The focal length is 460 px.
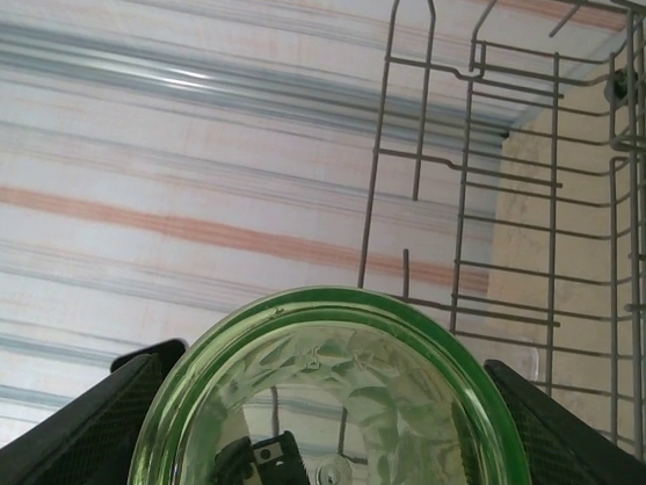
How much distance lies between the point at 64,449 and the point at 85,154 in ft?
2.614

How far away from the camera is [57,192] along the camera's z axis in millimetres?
740

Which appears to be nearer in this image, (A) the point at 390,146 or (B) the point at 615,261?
(B) the point at 615,261

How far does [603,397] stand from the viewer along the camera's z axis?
41.6 cm

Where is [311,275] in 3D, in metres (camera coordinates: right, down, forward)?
(-0.019, 0.053, 0.747)

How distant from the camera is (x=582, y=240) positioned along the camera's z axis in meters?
0.484

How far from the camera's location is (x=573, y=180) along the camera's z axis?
519mm

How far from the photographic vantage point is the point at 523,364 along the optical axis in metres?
0.559

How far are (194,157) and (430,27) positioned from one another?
0.434 meters

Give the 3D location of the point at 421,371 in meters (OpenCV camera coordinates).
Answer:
(0.019, 0.025, 0.091)

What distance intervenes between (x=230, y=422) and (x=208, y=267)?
66.7 centimetres

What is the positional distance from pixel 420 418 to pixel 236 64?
73.3 cm

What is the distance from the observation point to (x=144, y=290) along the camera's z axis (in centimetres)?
72.9

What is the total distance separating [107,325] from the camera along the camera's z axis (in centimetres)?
71.7

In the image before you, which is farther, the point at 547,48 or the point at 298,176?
the point at 298,176

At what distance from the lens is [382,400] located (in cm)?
9.5

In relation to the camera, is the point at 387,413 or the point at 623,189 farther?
the point at 623,189

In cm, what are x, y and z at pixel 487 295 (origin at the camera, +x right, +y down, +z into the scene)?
(25.0, 8.0, 70.2)

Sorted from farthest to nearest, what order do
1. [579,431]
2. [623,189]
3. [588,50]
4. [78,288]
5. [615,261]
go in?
[78,288], [588,50], [623,189], [615,261], [579,431]

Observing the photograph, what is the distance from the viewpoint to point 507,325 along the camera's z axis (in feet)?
2.035

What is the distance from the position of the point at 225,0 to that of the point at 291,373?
0.609 m

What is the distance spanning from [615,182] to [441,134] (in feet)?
1.286

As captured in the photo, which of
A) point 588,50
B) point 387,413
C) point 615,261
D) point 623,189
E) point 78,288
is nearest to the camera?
point 387,413
